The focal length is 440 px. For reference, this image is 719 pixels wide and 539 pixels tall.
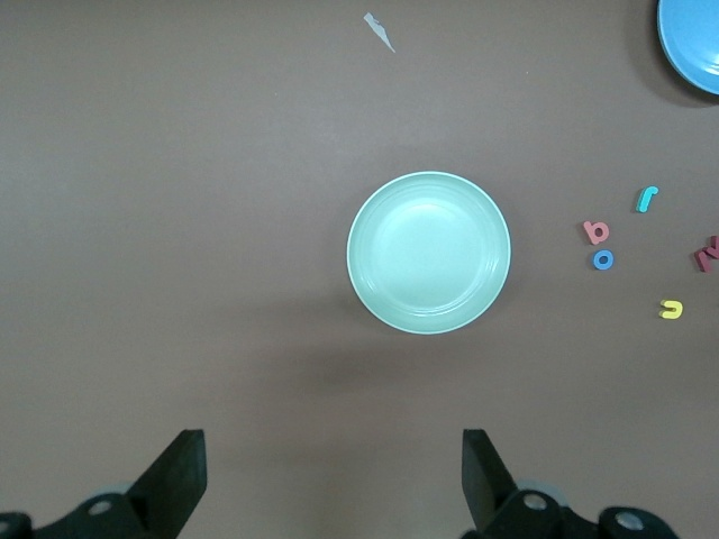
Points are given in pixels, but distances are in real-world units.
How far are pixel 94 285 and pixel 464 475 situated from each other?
569 mm

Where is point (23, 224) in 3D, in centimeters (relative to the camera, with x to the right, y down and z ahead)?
(-43.5, -6.5, 55.2)

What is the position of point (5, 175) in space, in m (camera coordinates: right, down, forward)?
(-0.450, -0.124, 0.543)

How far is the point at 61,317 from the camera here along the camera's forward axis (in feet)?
1.87

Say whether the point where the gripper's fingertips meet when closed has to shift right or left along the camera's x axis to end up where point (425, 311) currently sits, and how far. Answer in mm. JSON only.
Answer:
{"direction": "right", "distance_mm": 89}

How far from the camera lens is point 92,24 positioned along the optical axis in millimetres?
514

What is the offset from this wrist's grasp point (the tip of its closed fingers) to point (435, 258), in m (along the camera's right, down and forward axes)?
(0.101, -0.082, 0.383)

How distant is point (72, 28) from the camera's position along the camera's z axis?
51.5cm

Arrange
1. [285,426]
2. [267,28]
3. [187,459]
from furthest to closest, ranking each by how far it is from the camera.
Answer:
1. [285,426]
2. [267,28]
3. [187,459]

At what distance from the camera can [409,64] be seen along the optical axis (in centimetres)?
51.6

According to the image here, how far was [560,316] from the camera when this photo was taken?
0.56 metres

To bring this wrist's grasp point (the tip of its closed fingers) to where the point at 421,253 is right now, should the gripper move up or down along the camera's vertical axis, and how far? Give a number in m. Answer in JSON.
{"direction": "up", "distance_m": 0.089}

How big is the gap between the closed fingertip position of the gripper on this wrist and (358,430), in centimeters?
44.9

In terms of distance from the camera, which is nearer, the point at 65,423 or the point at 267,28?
the point at 267,28

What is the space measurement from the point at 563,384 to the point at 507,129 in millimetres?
338

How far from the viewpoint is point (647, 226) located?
54.2 cm

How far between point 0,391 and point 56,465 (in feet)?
0.42

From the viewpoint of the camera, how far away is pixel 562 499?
59.9 cm

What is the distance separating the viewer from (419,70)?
0.52 meters

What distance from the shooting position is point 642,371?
570 millimetres

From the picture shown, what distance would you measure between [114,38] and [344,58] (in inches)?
10.90

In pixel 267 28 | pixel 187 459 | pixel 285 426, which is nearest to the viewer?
pixel 187 459

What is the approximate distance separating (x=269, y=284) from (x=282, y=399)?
15.6 cm

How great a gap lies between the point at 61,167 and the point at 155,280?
180mm

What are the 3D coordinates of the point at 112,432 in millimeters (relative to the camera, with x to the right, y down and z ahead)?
(-344, 218, 594)

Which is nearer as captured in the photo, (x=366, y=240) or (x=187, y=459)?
(x=187, y=459)

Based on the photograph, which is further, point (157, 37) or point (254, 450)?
point (254, 450)
